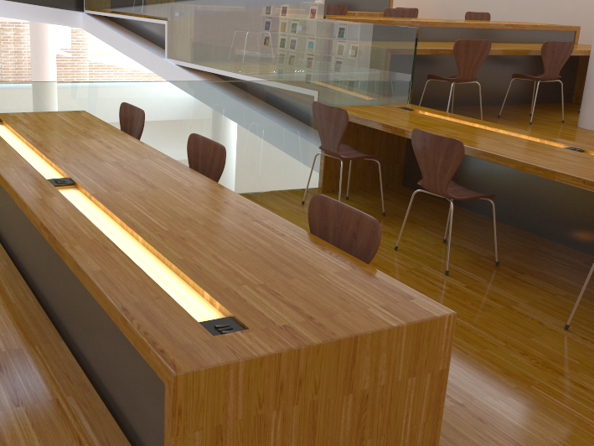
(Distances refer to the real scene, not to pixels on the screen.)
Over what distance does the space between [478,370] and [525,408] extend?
0.93ft

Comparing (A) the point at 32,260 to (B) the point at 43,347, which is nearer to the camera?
(B) the point at 43,347

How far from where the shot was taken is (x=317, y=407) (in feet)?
5.60

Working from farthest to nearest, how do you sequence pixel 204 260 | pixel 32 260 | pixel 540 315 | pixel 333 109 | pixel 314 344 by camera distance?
pixel 333 109, pixel 540 315, pixel 32 260, pixel 204 260, pixel 314 344

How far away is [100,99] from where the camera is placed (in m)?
4.48

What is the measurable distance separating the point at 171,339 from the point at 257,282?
40 centimetres

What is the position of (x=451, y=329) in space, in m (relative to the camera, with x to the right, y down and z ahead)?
(0.39, 0.27, 1.88)

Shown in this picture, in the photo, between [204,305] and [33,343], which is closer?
[204,305]

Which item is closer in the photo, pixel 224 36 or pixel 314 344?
pixel 314 344

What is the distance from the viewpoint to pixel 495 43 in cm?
723

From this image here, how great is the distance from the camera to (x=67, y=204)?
2540 mm

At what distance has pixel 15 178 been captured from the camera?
111 inches

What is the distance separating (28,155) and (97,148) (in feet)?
1.02

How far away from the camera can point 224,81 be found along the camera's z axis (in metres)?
4.82

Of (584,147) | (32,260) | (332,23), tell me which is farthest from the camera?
(332,23)

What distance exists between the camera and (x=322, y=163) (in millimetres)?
5227

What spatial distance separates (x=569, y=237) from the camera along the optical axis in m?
4.42

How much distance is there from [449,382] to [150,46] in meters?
7.27

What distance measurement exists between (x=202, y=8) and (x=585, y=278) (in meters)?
5.22

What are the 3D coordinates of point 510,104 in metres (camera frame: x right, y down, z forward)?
(2.15, -1.19, 7.61)

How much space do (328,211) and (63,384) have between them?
1.01 meters

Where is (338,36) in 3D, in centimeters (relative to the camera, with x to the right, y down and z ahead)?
(33, -152, 609)

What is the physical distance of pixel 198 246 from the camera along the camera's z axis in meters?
2.21
